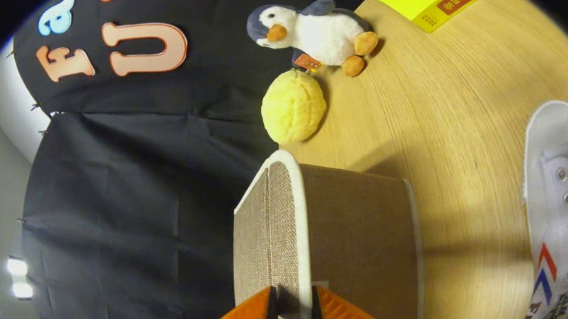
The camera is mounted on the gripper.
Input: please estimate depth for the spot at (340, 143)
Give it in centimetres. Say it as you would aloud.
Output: Forty-one centimetres
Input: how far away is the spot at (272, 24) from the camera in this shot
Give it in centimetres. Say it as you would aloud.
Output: Thirty-two centimetres
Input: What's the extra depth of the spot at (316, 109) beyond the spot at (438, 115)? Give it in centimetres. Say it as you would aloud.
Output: Twenty-two centimetres
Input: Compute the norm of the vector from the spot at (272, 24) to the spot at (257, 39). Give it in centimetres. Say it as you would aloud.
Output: Five centimetres
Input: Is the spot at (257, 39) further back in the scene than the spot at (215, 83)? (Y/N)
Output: N
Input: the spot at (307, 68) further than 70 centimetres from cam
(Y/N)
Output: N
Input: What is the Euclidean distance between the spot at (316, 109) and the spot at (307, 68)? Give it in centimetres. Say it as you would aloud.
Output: Ten centimetres
